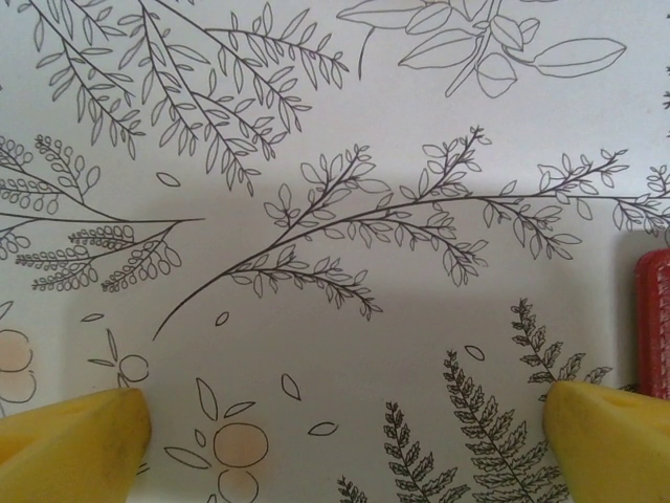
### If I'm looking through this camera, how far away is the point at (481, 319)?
9.3 cm

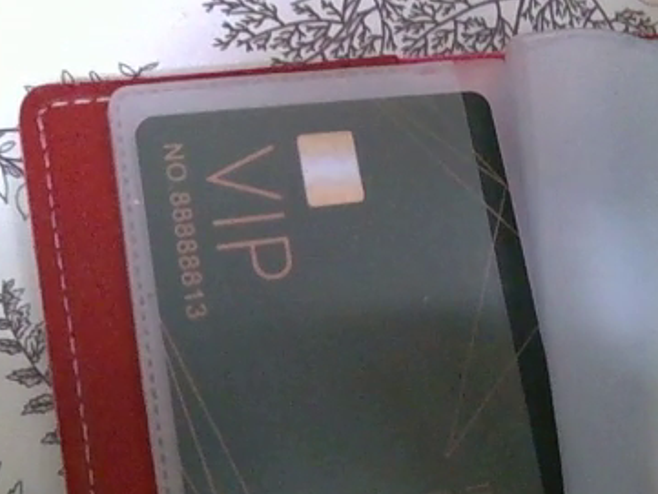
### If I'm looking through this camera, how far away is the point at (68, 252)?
9.7 cm

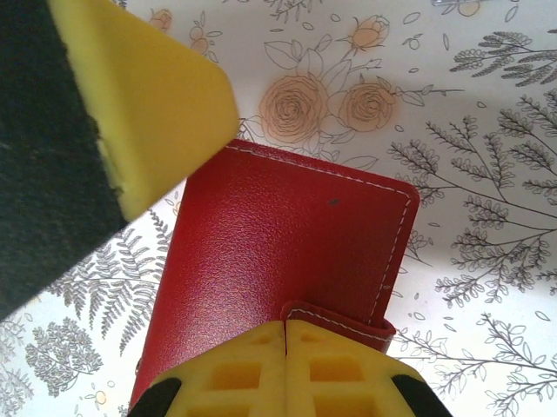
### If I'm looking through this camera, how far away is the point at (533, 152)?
15.0 cm

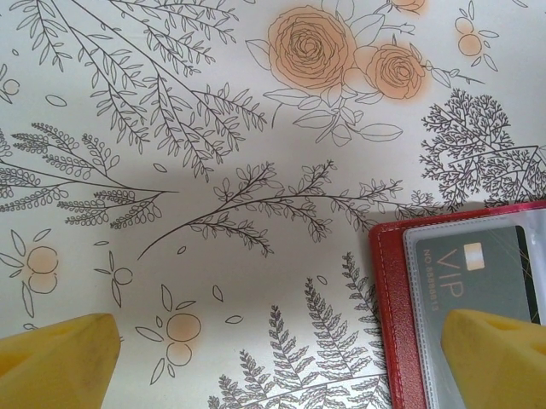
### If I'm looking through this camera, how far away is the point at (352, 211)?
14.3 cm

